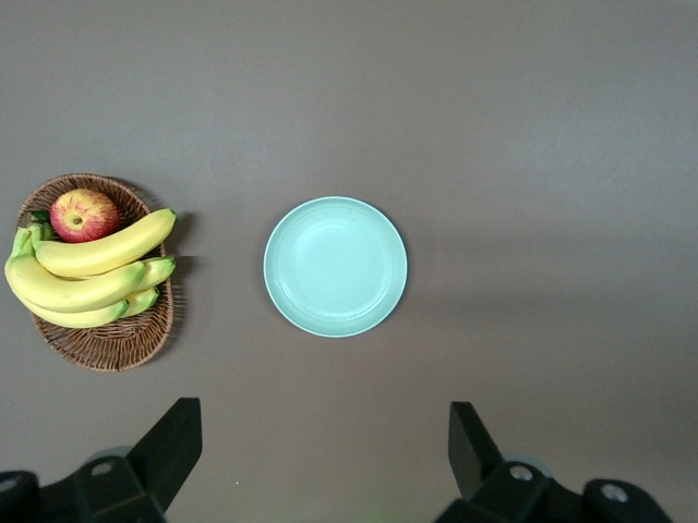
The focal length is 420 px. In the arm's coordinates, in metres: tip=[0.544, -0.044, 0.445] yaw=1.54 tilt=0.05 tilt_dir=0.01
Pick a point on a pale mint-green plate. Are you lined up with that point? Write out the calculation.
Pale mint-green plate: pixel (335, 256)
Spot straight below the gripper: (344, 266)
Gap right in the picture ≈ -0.013 m
Gap up in the picture ≈ 0.015 m
Picture right, in the arm's axes = (cos(yaw), sin(yaw)) = (cos(1.54), sin(1.54)) = (0.031, 1.000)
Picture up, in the arm's axes = (-sin(yaw), cos(yaw)) = (-1.000, 0.031)
Move = gap right × picture right + gap up × picture up = -0.013 × (0.031, 1.000) + 0.015 × (-1.000, 0.031) = (-0.015, -0.013) m
New position = tip + move = (0.544, -0.044) + (-0.015, -0.013) = (0.529, -0.057) m
Length of the move = √((-0.015)² + (-0.013)²) = 0.01985 m
Lined up (within 0.02 m)? 0.01985 < 0.02, so yes
